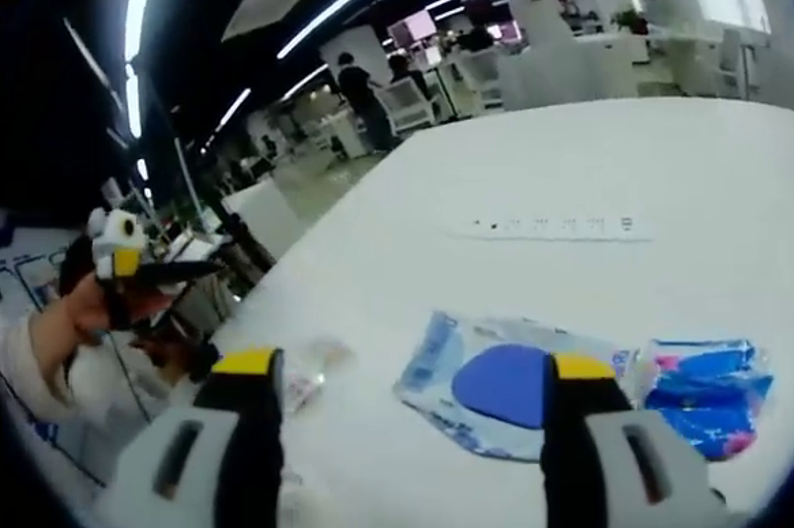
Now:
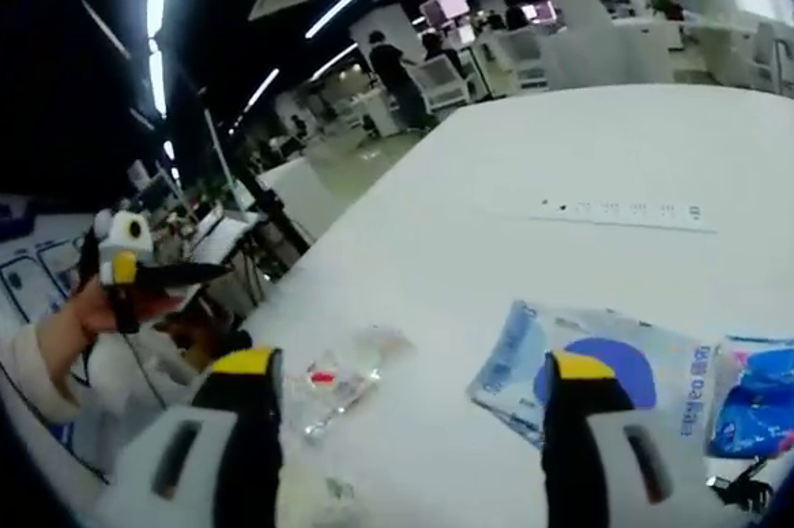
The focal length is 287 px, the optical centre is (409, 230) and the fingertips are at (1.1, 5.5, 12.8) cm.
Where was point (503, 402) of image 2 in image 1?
[425, 401]
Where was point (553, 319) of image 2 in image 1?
[472, 328]
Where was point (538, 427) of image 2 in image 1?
[454, 424]
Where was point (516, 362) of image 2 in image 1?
[438, 366]
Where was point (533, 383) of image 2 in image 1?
[451, 384]
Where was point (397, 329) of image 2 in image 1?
[340, 339]
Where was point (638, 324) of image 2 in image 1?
[553, 331]
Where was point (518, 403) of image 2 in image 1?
[438, 402]
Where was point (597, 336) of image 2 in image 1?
[510, 343]
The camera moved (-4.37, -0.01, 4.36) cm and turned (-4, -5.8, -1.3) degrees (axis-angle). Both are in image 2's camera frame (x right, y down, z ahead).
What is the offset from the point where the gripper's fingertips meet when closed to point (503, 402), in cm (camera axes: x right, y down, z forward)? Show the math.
Match in image 1: (425, 401)
Lens distortion: too large to triangulate
Depth ~ 20.3 cm
Right of the camera ~ 8.0 cm
Down from the camera ~ 14.7 cm
From the fingertips = (right, down, depth) - fingertips = (8.0, 14.7, 20.3) - (1.1, 5.5, 12.8) = (6.9, 9.2, 7.5) cm
Between the fingers? no
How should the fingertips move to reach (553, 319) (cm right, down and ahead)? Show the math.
Match in image 1: (472, 328)
Lens distortion: too large to triangulate
Depth ~ 23.7 cm
Right of the camera ~ 13.6 cm
Down from the camera ~ 8.4 cm
From the fingertips = (right, down, depth) - fingertips = (13.6, 8.4, 23.7) - (1.1, 5.5, 12.8) = (12.5, 2.9, 10.9) cm
Between the fingers? no
